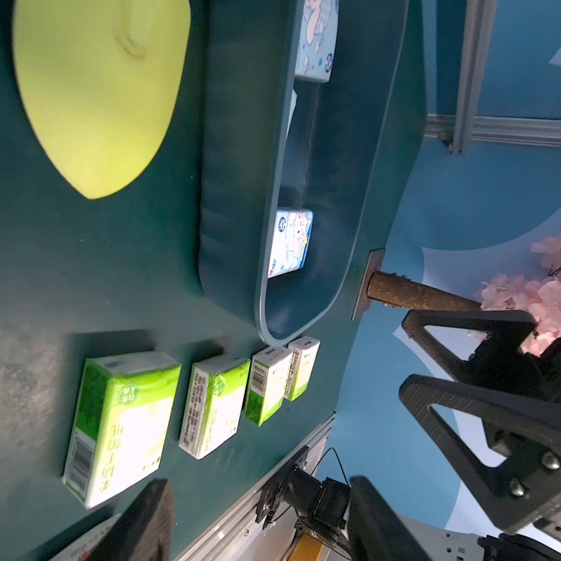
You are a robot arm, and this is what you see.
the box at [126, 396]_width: 2.2 inches
